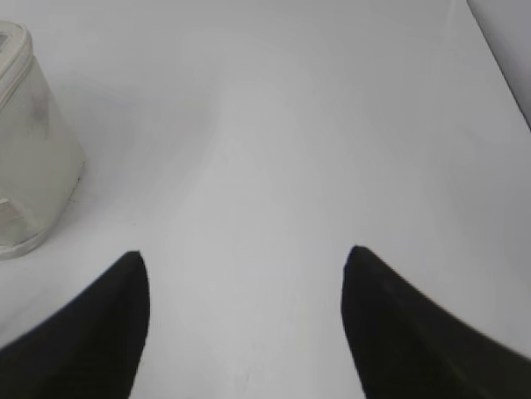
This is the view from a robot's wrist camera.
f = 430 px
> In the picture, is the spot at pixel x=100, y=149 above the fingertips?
yes
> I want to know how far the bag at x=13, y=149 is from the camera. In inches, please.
about 12 inches
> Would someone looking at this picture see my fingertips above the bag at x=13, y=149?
no
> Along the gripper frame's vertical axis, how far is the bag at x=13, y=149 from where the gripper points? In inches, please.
1 inch down
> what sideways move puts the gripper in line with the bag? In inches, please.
7 inches left
